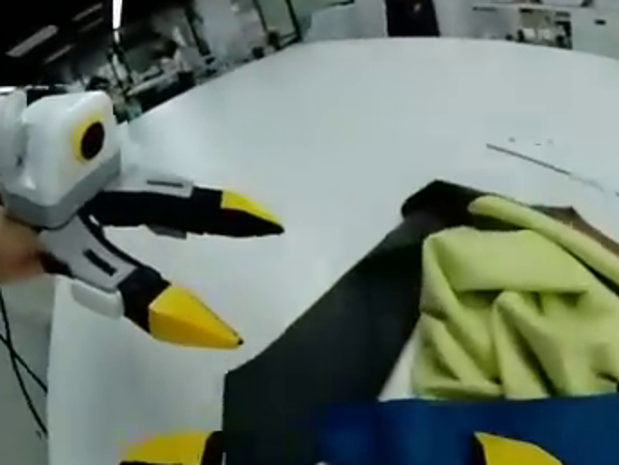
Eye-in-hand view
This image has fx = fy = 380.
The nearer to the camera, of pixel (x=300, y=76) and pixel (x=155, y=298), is pixel (x=155, y=298).
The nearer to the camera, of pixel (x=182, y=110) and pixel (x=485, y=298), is pixel (x=485, y=298).
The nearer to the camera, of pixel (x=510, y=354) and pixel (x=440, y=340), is pixel (x=510, y=354).
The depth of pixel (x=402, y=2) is 229.0 cm.
